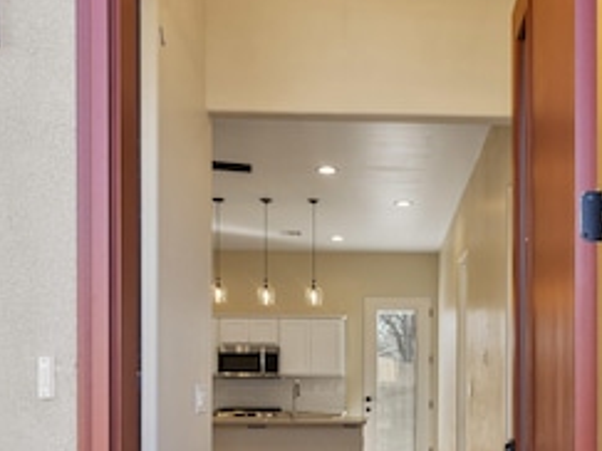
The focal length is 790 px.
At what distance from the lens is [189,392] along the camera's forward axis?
3.48 metres

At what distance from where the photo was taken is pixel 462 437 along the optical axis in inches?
291

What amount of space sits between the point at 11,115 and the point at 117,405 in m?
0.54

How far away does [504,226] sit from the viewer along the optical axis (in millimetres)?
4757

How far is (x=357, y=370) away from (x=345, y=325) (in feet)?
2.17

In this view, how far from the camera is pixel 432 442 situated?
1059cm

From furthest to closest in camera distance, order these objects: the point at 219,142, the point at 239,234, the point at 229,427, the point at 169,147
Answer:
the point at 239,234, the point at 229,427, the point at 219,142, the point at 169,147

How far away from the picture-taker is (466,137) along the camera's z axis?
5.48 metres

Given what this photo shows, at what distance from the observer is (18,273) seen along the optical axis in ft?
4.80

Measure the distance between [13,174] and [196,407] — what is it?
7.53 feet

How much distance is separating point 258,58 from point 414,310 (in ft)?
24.2

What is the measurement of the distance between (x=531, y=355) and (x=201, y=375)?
190cm

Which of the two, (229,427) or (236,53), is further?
(229,427)

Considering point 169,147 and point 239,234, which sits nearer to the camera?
point 169,147

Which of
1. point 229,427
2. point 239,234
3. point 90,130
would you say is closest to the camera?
point 90,130

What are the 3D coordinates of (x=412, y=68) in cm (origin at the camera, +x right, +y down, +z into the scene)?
(59, -79, 415)

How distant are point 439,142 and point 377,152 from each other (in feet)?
1.75

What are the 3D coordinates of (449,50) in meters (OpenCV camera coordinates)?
(0.78, -0.88, 4.15)

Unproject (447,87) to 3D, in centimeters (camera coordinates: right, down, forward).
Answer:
(76, -69, 412)

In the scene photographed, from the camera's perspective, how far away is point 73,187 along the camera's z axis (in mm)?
1475

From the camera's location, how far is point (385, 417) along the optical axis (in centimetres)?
1096

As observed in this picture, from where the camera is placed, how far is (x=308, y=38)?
4.20 m

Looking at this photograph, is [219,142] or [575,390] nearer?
[575,390]
